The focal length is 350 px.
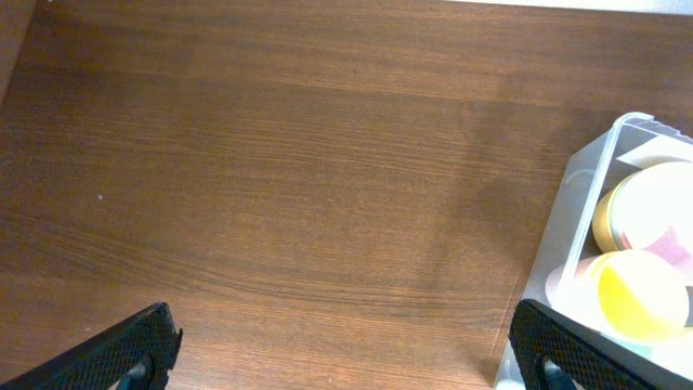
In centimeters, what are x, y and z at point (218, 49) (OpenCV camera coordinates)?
(-18.0, -20.2, 48.1)

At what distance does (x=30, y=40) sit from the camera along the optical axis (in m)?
0.497

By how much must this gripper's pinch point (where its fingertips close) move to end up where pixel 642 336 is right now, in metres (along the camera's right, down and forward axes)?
(0.245, 0.083, 0.194)

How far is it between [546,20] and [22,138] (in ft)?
2.363

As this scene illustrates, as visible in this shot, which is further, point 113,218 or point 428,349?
point 113,218

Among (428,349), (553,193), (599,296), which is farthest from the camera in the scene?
(553,193)

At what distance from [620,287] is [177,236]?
0.461 metres

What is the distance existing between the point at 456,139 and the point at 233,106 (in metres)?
0.291

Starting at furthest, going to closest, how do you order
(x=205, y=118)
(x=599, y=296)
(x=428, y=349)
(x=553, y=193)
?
(x=205, y=118), (x=553, y=193), (x=428, y=349), (x=599, y=296)

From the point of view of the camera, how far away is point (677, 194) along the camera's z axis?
0.342m

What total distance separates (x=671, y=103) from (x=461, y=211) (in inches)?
11.95

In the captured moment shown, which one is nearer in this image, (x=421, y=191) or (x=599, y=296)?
(x=599, y=296)

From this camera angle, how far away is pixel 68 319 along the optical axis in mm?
411

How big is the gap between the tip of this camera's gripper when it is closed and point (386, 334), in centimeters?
32.5

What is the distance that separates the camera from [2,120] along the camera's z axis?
0.471 meters

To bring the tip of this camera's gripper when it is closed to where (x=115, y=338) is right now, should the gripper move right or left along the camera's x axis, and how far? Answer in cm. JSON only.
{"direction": "left", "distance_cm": 4.7}

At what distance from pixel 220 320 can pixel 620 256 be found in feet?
1.341

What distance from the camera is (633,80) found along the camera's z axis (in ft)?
1.462

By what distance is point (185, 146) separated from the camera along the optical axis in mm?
452

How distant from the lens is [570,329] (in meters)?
0.074

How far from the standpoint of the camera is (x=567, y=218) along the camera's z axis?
35.7 centimetres

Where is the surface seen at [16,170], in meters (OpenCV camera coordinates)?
(-0.434, -0.033, 0.455)

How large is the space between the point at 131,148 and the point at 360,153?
297mm

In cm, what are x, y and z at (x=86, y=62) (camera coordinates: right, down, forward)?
(-36.7, -18.7, 48.6)

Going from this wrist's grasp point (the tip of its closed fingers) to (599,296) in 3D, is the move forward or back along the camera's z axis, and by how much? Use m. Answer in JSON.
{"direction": "forward", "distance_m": 0.205}

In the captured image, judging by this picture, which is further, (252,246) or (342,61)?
(342,61)

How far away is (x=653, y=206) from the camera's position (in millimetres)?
341
